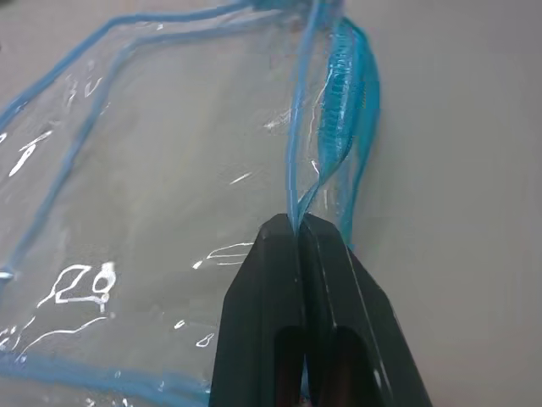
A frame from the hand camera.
Operator: Measured from the camera, is pixel (284,288) farther than pixel (127,234)? (Y/N)
Robot: N
Operator: Measured from the camera, is pixel (84,156) farther than pixel (121,225)? (Y/N)
Robot: Y
Operator: Measured from the camera, is pixel (137,228) farther than pixel (229,312)? (Y/N)
Robot: Y
